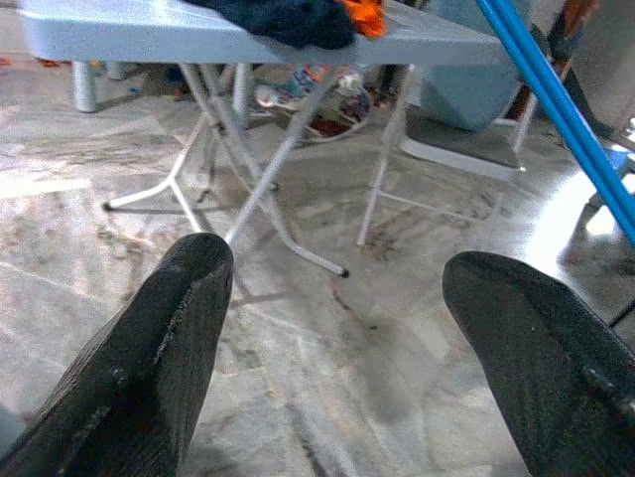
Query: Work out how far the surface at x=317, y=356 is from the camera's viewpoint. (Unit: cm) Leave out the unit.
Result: 98.1
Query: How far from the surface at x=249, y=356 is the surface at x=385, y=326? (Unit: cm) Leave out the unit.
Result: 37.6
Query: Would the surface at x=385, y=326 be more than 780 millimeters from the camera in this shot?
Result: yes
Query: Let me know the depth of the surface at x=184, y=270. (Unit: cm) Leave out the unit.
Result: 7.6
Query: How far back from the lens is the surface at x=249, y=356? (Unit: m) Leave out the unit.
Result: 0.945
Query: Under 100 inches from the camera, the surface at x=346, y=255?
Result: yes
